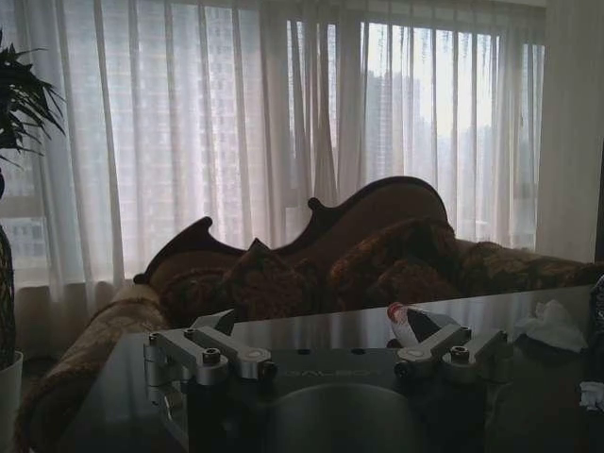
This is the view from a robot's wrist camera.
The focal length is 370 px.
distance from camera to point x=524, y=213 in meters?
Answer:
Approximately 2.99 meters
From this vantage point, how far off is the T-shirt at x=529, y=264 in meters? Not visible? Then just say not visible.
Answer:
not visible
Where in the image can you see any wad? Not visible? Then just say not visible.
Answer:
x=549, y=326
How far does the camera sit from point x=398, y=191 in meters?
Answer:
Approximately 1.97 meters
